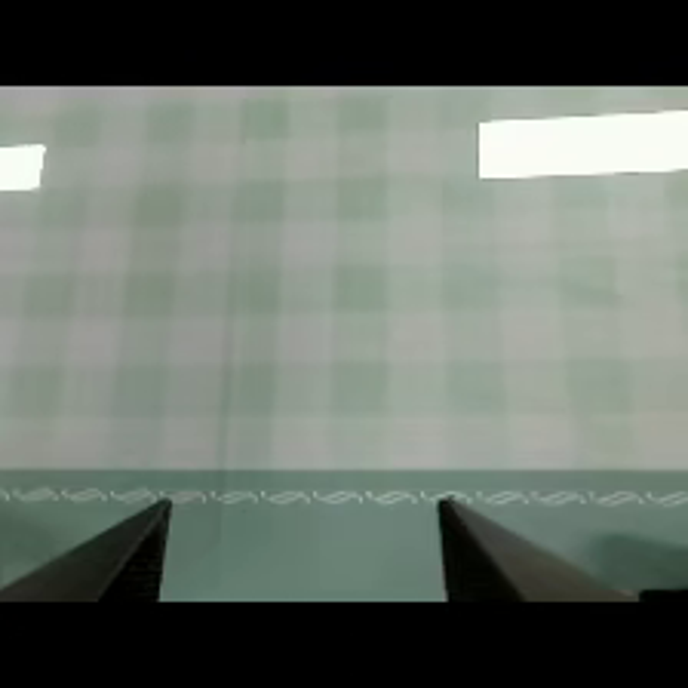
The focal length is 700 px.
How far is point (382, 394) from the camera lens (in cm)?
48.4

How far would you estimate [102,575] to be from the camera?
14.4 cm

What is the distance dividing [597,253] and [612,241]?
0.047ft

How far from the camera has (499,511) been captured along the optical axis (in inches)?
17.82

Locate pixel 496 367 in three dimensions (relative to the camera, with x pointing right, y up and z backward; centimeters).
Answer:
(13.5, 1.0, -48.1)

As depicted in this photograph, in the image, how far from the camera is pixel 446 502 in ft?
0.64

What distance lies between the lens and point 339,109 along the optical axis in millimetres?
558

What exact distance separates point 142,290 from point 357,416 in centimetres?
19.1

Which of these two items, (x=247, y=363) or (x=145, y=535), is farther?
(x=247, y=363)

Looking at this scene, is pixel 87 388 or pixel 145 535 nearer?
pixel 145 535

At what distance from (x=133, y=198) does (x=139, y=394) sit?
165 millimetres

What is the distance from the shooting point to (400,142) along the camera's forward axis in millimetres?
541

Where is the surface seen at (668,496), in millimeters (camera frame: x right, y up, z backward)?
(231, -71, -443)

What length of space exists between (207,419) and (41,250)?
202 mm

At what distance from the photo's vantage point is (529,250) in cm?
50.3

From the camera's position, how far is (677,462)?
449mm

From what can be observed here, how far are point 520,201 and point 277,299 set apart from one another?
191 mm

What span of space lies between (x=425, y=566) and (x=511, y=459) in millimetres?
91

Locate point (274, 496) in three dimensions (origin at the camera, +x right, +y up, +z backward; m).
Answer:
(-0.016, -0.076, -0.468)

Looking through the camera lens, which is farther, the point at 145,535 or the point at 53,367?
the point at 53,367

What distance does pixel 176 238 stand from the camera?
1.781 feet
